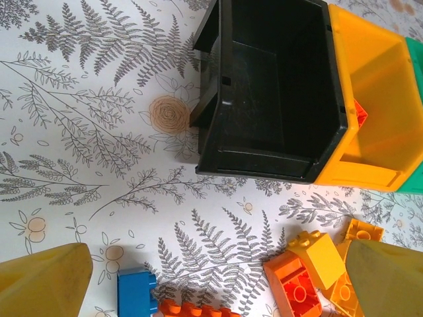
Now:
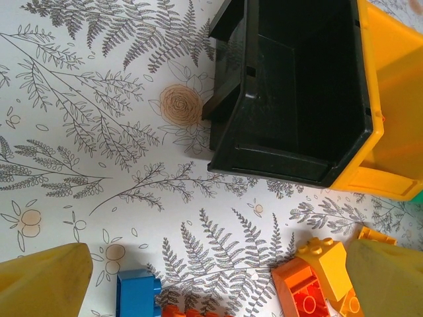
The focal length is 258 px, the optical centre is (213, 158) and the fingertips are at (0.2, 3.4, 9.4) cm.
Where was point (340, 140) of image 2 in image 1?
[319, 137]
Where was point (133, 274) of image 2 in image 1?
[130, 271]
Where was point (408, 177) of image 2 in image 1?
[391, 169]
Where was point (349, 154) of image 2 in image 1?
[328, 150]
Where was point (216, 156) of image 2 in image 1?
[202, 160]
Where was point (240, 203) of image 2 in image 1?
[230, 202]
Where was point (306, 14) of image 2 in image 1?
[283, 22]
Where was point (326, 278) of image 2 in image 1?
[314, 268]
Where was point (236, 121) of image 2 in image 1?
[216, 126]
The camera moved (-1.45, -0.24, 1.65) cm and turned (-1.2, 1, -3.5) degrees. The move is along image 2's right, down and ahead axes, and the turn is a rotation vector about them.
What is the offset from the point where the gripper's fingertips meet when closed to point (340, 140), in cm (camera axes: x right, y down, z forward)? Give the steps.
Same point in image 1: (319, 137)
Lens distortion: small
With the camera's turn undone = (319, 137) rotated by (1.2, -1, 3.5) degrees = (315, 138)
Shift in x = 315 - 340 = -25 px
Pixels from centre = 315 - 213 = 102 px
Depth = (focal length * move right - pixels from centre * move ahead) / shift = (258 * (-1.45) - 102 * 1.65) / (-25) = (-374.1 - 168.3) / (-25) = -542.4 / (-25) = 21.7 cm
Right of the camera = (x - centre x) * depth / focal length = (340 - 213) * 21.7 / 258 = 10.7 cm
Down from the camera = (y - centre y) * depth / focal length = (140 - 158) * 21.7 / 258 = -1.5 cm
Offset = (right, down, depth) - fingertips = (10.7, -1.5, 21.7) - (0.2, 3.4, 9.4) = (10.5, -4.9, 12.3) cm
Between the fingers? no
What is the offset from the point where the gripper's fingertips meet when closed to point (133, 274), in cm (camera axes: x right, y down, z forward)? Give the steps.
Same point in image 1: (130, 271)
Lens distortion: small
With the camera's turn undone = (130, 271) rotated by (1.2, -1, 3.5) degrees = (119, 260)
Shift in x = 119 - 133 = -14 px
Pixels from centre = 119 - 213 = -94 px
Depth = (focal length * move right - pixels from centre * move ahead) / shift = (258 * (-1.45) - (-94) * 1.65) / (-14) = (-374.1 - (-155.1)) / (-14) = -219 / (-14) = 15.6 cm
Right of the camera = (x - centre x) * depth / focal length = (133 - 213) * 15.6 / 258 = -4.8 cm
Down from the camera = (y - centre y) * depth / focal length = (274 - 158) * 15.6 / 258 = 7.0 cm
Offset = (right, down, depth) - fingertips = (-4.8, 7.0, 15.6) - (0.2, 3.4, 9.4) = (-5.0, 3.6, 6.2) cm
Between the fingers? no
